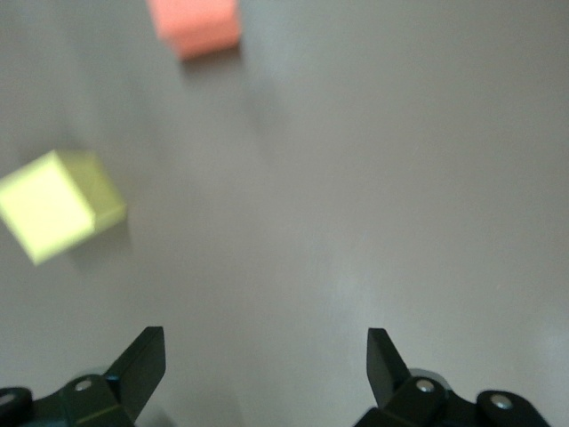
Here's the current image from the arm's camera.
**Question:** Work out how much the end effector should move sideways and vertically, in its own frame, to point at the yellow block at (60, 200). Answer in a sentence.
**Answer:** Move 17.3 cm left and 6.6 cm up.

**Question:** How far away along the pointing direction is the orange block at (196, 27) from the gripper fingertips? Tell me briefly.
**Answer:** 12.9 cm forward.

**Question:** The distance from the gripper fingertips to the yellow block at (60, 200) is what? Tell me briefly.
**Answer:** 21.9 cm, roughly.

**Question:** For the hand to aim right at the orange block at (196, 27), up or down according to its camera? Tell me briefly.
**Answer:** In the picture, up.

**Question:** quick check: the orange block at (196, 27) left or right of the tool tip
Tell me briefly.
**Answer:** left

